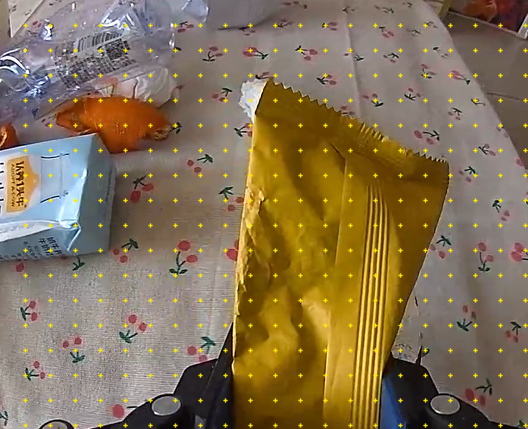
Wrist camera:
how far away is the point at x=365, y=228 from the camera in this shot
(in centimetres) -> The distance from the camera to the point at x=365, y=228 is 9.9 cm.
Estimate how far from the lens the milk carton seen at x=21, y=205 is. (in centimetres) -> The milk carton seen at x=21, y=205 appears at a camera distance of 16.4 cm.
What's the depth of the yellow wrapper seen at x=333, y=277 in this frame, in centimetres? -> The camera sees the yellow wrapper seen at x=333, y=277 at a depth of 9.8 cm.
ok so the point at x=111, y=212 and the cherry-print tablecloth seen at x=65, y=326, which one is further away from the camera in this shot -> Ranking the point at x=111, y=212 and the cherry-print tablecloth seen at x=65, y=326 by depth, the farther comes out as the point at x=111, y=212.
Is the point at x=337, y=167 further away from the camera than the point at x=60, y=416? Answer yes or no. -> no
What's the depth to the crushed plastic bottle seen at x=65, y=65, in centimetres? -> The crushed plastic bottle seen at x=65, y=65 has a depth from the camera of 16.1 cm.
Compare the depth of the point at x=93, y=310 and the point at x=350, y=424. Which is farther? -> Comparing the point at x=350, y=424 and the point at x=93, y=310, the more distant object is the point at x=93, y=310.
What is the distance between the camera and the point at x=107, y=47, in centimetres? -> Measured from the camera, the point at x=107, y=47 is 15.8 cm away.
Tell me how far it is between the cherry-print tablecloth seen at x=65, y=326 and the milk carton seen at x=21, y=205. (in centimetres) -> The distance from the cherry-print tablecloth seen at x=65, y=326 to the milk carton seen at x=21, y=205 is 6.3 cm.
